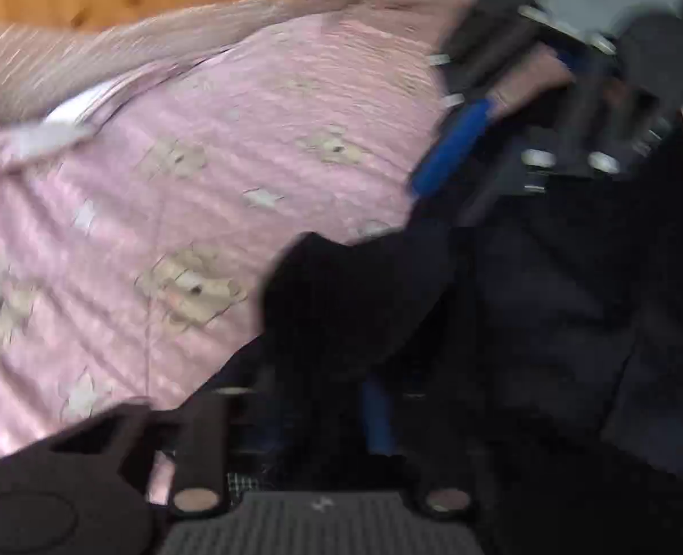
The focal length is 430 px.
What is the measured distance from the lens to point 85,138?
284mm

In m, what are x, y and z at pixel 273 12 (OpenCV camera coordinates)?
(-0.090, -0.359, 0.485)

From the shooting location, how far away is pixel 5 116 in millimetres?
224

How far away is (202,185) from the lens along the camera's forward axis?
0.900 feet

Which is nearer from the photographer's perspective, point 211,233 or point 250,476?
point 250,476

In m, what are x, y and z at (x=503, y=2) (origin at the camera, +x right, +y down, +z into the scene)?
(0.071, -0.118, 0.144)

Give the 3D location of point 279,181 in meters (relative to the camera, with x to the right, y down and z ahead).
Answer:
(-0.043, -0.067, 0.287)

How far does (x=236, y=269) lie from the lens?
229 mm

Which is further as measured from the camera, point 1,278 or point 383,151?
point 383,151

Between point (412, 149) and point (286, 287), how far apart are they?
0.23 m

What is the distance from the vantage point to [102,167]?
271mm

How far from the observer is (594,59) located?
11.6 cm

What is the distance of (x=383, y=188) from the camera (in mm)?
298

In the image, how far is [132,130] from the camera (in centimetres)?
30.6

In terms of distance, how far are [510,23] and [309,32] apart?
18.19 inches

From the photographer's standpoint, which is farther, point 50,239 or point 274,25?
point 274,25

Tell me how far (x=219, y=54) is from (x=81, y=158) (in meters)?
0.22

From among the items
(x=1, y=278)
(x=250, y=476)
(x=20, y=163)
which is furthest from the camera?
(x=20, y=163)

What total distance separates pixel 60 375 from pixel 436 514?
0.618ft

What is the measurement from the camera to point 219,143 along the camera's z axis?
1.023 feet

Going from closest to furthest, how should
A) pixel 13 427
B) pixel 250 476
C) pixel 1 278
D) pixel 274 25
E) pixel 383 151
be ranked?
pixel 250 476
pixel 13 427
pixel 1 278
pixel 383 151
pixel 274 25

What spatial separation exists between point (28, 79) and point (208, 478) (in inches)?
12.76

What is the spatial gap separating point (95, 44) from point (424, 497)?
0.37 metres
